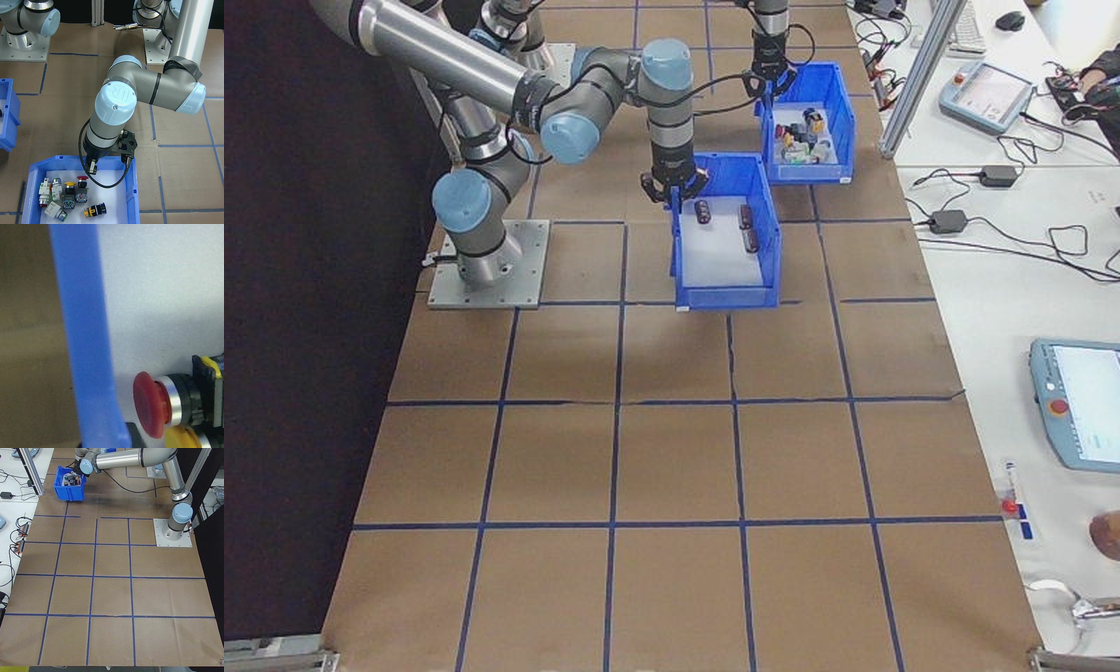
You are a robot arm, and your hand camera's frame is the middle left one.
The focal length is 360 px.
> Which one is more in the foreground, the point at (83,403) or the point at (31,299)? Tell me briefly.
It looks like the point at (83,403) is nearer.
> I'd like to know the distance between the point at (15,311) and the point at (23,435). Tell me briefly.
Just about 11 centimetres.
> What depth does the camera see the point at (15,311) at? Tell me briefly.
Its depth is about 27 centimetres.
